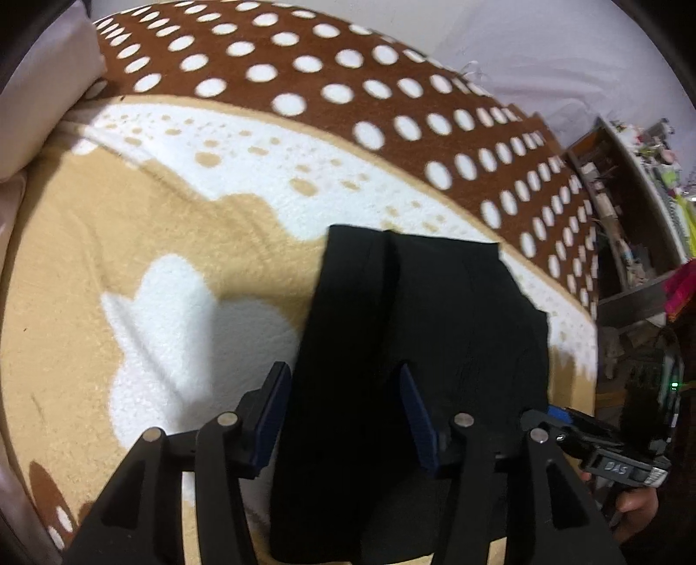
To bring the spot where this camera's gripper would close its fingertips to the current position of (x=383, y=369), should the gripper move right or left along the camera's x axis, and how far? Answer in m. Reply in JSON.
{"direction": "right", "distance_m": 0.021}

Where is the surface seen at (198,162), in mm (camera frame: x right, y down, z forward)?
(-92, -86, 135)

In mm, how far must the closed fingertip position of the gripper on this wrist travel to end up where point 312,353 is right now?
18

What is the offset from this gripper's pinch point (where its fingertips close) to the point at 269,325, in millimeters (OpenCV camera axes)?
(-39, -21, 6)

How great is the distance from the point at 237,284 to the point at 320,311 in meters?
0.047

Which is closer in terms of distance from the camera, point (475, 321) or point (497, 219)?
point (475, 321)

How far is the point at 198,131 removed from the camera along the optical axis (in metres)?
0.137

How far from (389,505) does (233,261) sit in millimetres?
163

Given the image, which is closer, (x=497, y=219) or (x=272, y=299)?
(x=272, y=299)

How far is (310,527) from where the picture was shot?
0.106 m

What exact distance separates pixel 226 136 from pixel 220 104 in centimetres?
3.6

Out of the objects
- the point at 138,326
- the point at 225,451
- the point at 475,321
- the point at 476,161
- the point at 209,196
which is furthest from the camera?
the point at 476,161

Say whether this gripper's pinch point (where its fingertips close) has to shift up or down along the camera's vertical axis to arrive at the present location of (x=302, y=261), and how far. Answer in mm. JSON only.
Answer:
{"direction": "up", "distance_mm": 56}

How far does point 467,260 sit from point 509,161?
0.183 metres

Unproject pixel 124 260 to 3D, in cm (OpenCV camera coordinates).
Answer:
(-12.3, -2.2, 11.2)

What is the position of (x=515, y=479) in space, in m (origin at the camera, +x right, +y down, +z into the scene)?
(0.054, 0.057, 0.057)

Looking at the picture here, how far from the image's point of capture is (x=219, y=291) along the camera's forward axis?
130mm

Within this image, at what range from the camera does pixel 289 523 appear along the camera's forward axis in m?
0.105

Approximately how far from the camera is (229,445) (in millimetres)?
65

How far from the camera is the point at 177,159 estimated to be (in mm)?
130

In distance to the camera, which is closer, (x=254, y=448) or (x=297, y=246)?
(x=254, y=448)

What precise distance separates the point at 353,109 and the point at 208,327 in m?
0.193

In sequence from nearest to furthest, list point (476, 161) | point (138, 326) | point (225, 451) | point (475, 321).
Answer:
point (225, 451), point (138, 326), point (475, 321), point (476, 161)

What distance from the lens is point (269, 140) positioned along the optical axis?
15.4 centimetres

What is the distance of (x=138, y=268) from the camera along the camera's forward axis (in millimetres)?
115

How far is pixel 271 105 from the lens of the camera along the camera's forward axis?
0.157 metres
